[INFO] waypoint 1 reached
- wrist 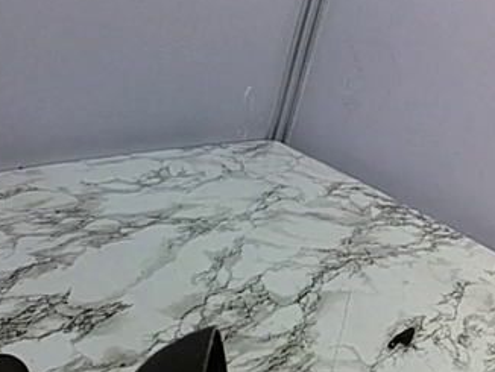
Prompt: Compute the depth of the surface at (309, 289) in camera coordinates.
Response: 52.0 cm

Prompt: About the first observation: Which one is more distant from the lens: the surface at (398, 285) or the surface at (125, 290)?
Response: The surface at (398, 285)

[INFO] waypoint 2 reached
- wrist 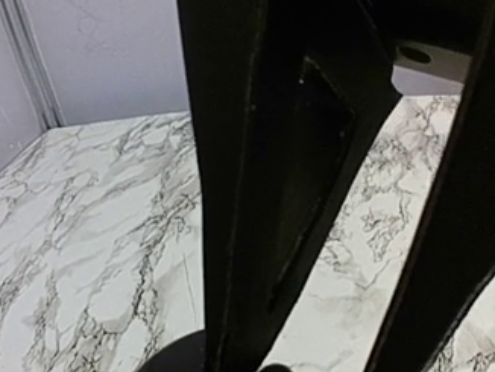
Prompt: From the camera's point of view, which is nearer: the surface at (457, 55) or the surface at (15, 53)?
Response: The surface at (457, 55)

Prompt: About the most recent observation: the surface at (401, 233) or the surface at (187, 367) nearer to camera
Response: The surface at (187, 367)

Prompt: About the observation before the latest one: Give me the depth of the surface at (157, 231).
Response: 56.8 cm

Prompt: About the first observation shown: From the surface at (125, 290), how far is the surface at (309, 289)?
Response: 18.9 cm

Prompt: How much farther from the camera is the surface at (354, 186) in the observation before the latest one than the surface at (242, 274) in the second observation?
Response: 78.1 cm

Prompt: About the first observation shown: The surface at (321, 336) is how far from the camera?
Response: 44.7 cm

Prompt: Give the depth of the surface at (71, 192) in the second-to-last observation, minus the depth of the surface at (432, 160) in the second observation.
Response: 10.4 cm

